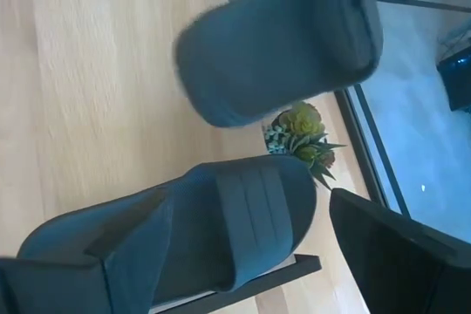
Question for the scene: gripper goes 5 cm ahead in its facing direction — is the broad strap seen at x=251, y=214 still beyond it?
1. No
2. Yes
2.
Homework: in the wrist camera image, how far above or below the gripper axis is the broad strap seen at x=251, y=214?
1. 5.9 cm up
2. 5.9 cm down
2.
